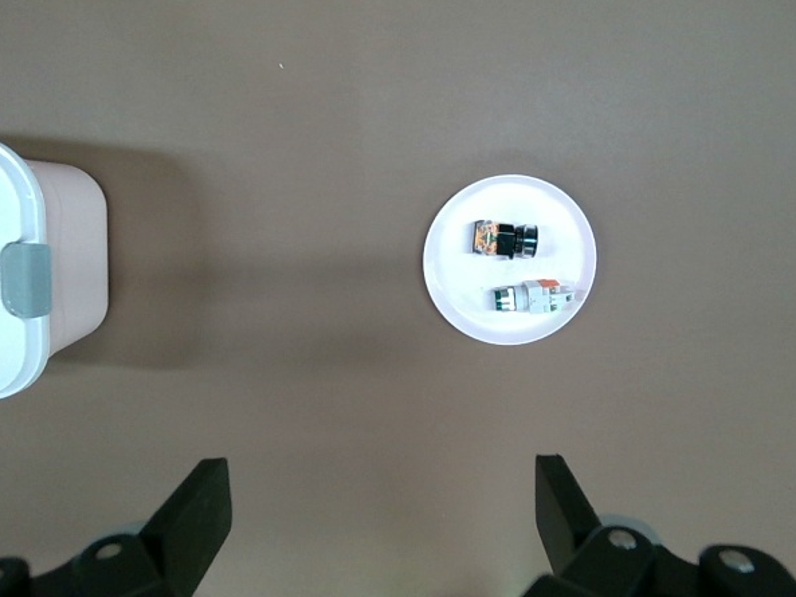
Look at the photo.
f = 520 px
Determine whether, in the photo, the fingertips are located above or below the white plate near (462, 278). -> Below.
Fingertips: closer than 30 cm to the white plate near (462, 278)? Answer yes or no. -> No.
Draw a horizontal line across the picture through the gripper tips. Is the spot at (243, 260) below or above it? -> Above.
